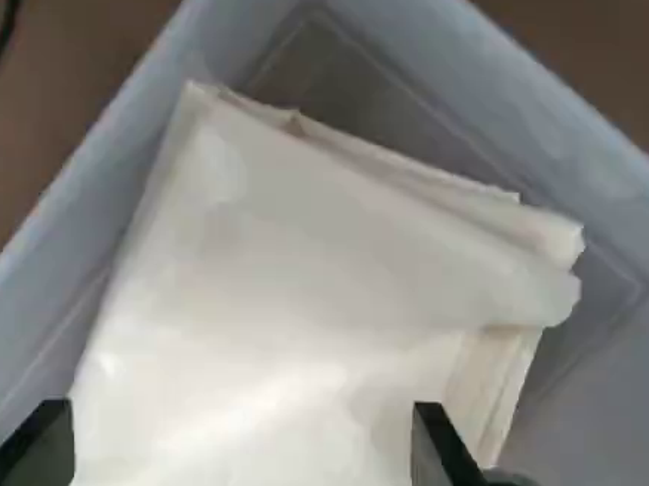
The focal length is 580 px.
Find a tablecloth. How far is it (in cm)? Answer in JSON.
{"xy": [305, 350], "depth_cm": 23.0}
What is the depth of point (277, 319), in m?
0.230
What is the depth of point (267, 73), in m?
0.287
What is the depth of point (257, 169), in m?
0.223
